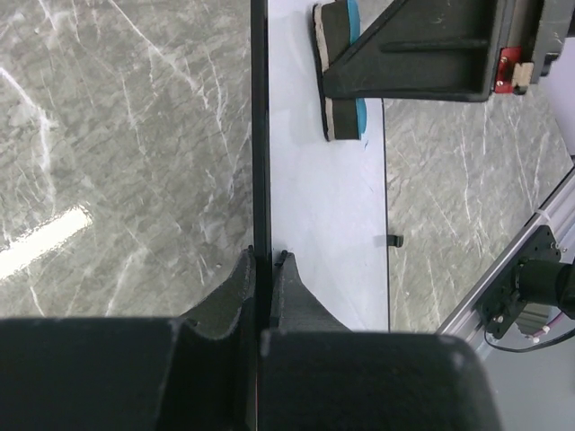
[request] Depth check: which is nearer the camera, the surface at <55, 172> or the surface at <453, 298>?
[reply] the surface at <55, 172>
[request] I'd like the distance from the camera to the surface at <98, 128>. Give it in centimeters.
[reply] 30.1 centimeters
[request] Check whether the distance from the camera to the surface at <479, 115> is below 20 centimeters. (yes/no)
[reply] no
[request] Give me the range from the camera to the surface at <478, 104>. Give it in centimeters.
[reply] 50.4 centimeters
